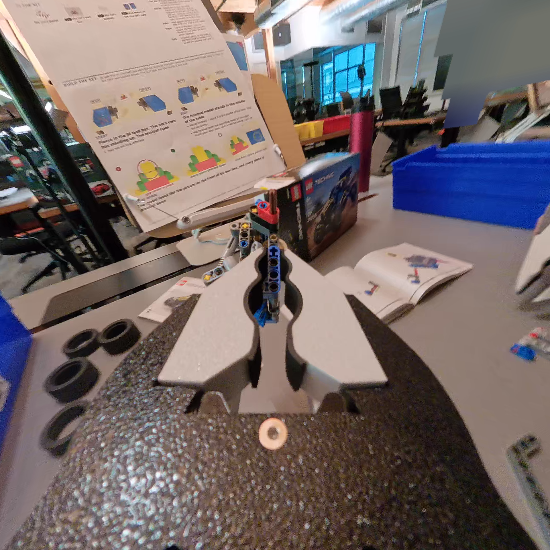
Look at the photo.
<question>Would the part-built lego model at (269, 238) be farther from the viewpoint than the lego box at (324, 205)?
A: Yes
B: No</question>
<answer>B</answer>
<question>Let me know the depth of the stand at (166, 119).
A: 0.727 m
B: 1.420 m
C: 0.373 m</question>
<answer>C</answer>
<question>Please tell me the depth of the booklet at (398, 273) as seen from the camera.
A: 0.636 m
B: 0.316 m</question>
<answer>B</answer>
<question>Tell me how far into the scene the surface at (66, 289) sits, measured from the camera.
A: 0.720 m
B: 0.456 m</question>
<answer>B</answer>
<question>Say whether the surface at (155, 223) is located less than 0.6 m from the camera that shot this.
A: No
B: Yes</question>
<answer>B</answer>
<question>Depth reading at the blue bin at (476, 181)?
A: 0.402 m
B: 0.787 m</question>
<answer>A</answer>
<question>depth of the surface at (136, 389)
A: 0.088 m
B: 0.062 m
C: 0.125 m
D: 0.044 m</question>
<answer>B</answer>
